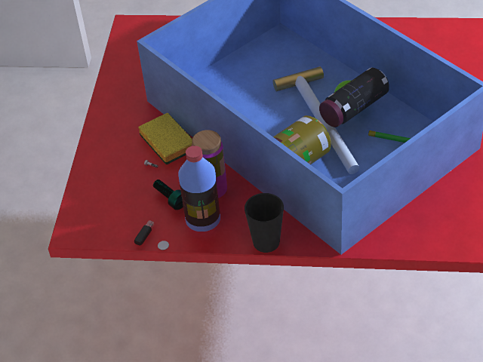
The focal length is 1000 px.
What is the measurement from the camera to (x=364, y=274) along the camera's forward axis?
2.771 meters

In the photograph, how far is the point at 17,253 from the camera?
114.14 inches

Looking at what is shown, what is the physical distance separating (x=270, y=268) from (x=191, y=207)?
957mm

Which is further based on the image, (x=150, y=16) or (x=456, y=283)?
(x=456, y=283)

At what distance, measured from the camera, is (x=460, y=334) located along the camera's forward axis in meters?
2.617

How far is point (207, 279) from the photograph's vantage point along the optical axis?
2.791 meters

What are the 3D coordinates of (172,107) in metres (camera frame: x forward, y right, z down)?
(2.111, -0.146, -0.156)

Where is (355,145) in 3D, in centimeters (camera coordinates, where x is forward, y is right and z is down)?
(206.1, 23.5, -7.4)

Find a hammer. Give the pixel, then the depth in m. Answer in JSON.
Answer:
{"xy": [314, 107], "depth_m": 2.112}

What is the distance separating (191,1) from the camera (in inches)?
144.60

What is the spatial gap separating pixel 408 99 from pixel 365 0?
157.0 cm

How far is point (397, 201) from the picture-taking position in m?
1.911

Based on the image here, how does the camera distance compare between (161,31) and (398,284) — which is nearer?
(161,31)

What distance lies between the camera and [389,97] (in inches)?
84.76

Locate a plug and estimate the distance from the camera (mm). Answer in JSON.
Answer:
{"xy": [143, 233], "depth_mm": 1920}

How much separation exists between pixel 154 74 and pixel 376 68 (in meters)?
0.478

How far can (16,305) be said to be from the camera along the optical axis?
9.091ft

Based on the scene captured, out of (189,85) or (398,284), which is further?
(398,284)

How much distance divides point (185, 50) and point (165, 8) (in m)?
1.524
